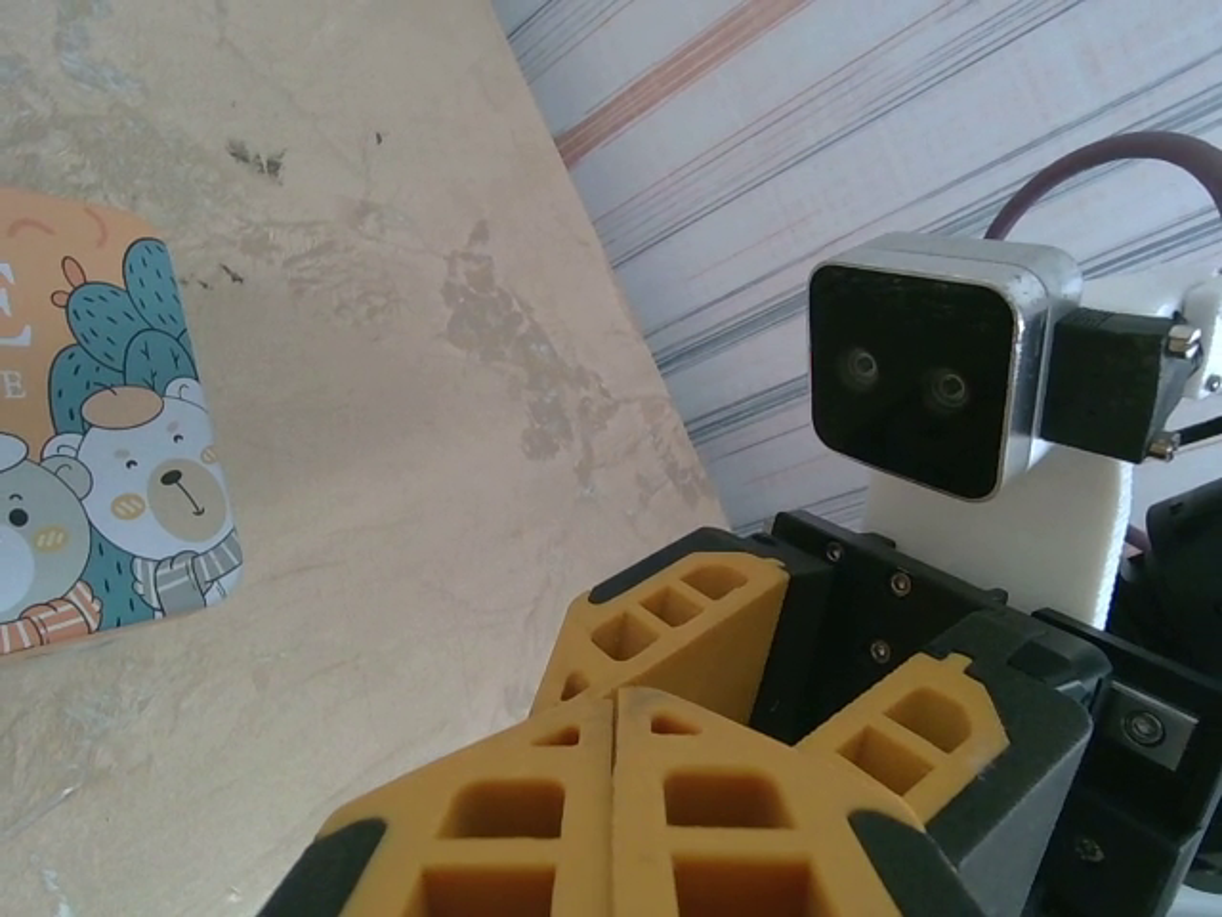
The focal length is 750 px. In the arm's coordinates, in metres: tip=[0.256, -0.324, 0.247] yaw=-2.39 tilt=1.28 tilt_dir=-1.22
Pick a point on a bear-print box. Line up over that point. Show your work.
Bear-print box: pixel (117, 514)
Spot straight below the gripper: left of the picture
Error right in the picture ≈ -0.024 m (measured in the arm's xy plane; from this camera angle, the point appears right of the landing spot)
Error up in the picture ≈ 0.080 m
Picture right, in the arm's axes = (cos(yaw), sin(yaw)) = (cos(-2.39), sin(-2.39)) = (-0.731, -0.683)
Picture up, in the arm's axes = (-sin(yaw), cos(yaw)) = (0.683, -0.731)
Move = error right × picture right + error up × picture up = -0.024 × (-0.731, -0.683) + 0.080 × (0.683, -0.731) = (0.072, -0.042) m
New position = tip + move = (0.256, -0.324) + (0.072, -0.042) = (0.328, -0.366) m
Length of the move = √(0.072² + (-0.042)²) = 0.083 m
Already lined up (within 0.02 m)? 0.083 ≥ 0.02, so no
